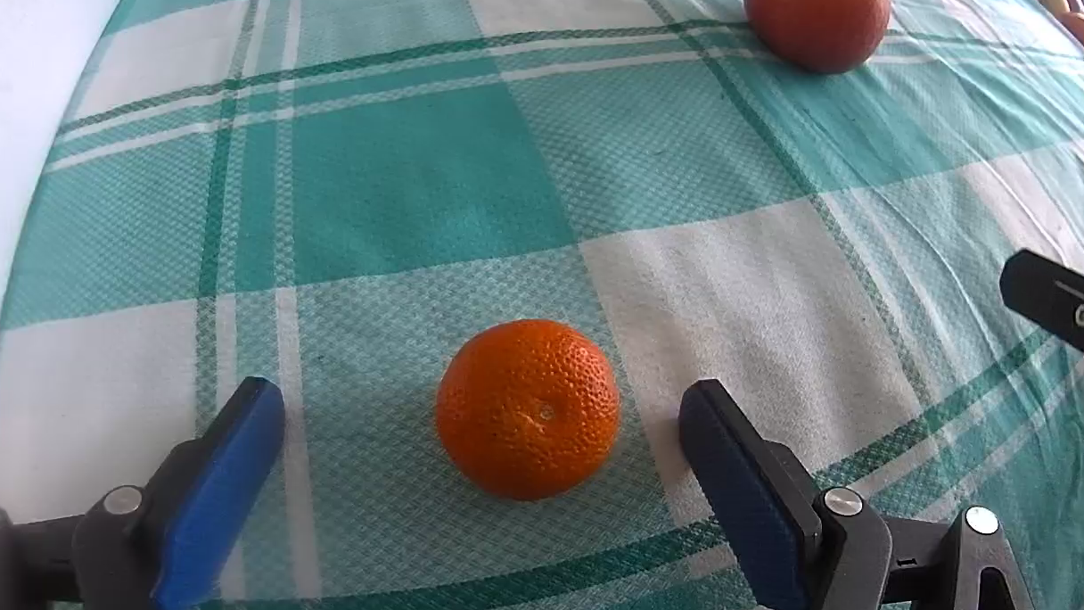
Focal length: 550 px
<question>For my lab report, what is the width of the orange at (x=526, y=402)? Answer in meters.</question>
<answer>0.033m</answer>
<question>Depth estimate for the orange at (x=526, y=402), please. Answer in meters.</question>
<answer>0.088m</answer>
